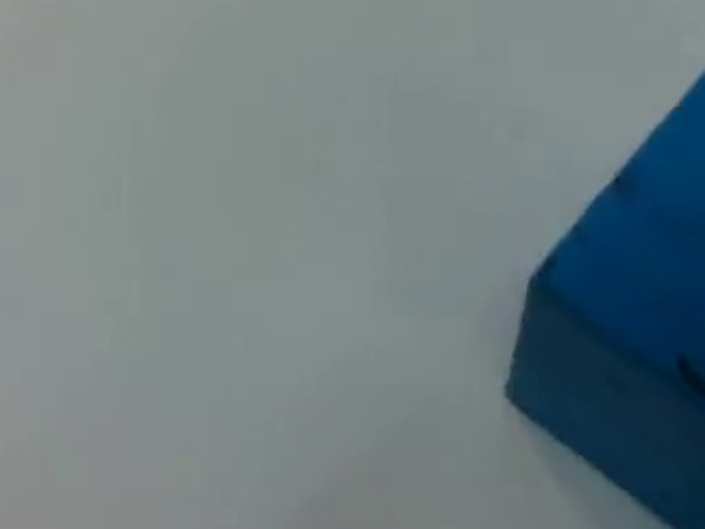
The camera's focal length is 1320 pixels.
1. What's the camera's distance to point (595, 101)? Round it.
23 centimetres.
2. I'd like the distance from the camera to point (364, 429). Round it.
21 centimetres.
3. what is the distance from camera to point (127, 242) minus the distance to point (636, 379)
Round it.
5 centimetres.
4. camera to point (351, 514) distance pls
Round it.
20 centimetres.
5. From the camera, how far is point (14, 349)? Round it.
21 centimetres.
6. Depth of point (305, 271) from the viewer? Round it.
22 centimetres.
